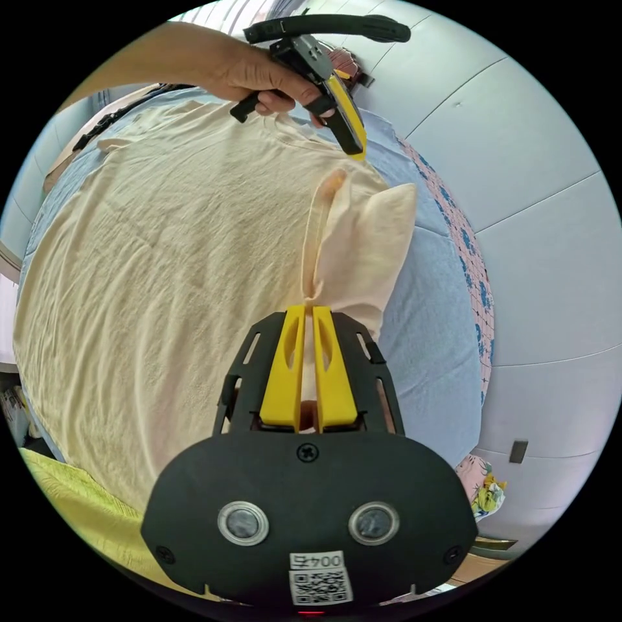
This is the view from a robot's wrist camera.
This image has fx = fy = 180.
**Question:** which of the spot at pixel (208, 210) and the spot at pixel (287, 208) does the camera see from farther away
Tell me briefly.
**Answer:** The spot at pixel (287, 208).

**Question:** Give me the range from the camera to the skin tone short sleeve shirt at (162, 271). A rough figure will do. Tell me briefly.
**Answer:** Looks like 15 centimeters.

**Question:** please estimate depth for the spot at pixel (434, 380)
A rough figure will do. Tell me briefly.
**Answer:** 26 centimeters.

